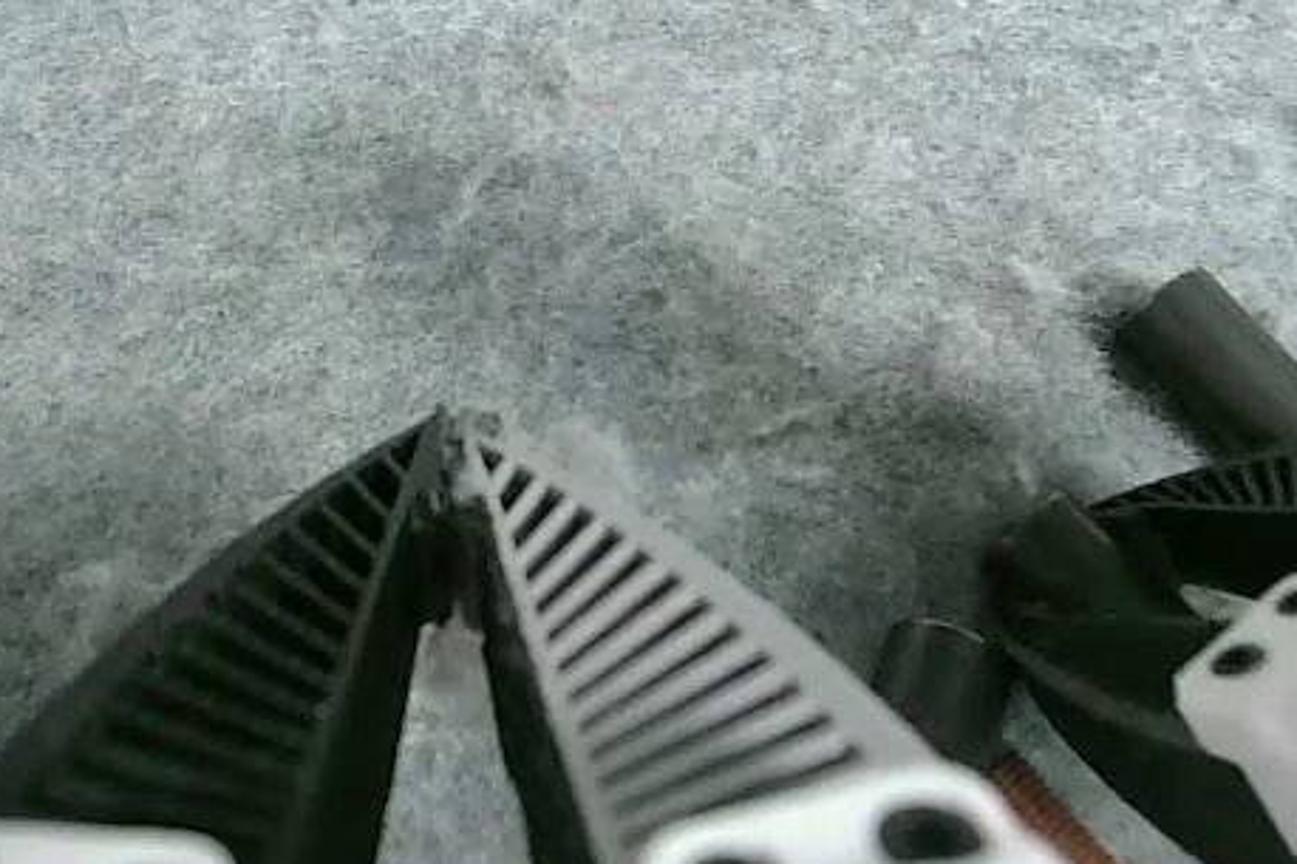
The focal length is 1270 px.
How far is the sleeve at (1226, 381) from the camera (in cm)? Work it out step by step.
True size ≈ 1.9 cm
Edge pixels: (1184, 424), (1270, 338)
Size in pixels = √((1270 − 1184)² + (424 − 338)²) = 122 px
Depth = focal length × true size / size in pixels = 1270 × 1.9 / 122 = 19.8 cm
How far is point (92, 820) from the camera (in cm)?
8.0
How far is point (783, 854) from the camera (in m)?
0.07
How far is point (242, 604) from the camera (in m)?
0.10
